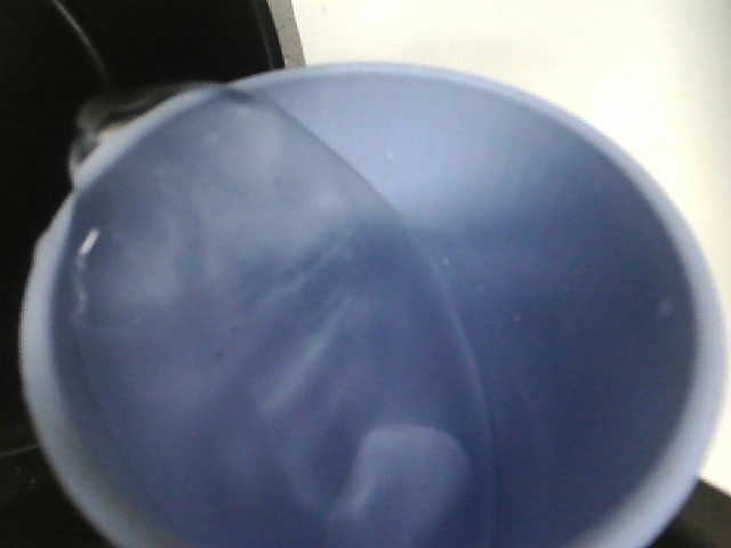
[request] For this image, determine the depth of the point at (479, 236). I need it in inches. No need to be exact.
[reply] Roughly 4 inches from the viewpoint.
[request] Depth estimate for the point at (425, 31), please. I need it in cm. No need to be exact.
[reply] About 36 centimetres.
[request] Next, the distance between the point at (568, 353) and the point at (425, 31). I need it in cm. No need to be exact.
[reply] Around 32 centimetres.
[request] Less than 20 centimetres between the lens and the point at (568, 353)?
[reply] yes
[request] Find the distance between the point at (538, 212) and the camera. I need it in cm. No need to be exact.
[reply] Maybe 10 centimetres.
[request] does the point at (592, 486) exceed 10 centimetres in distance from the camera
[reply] no
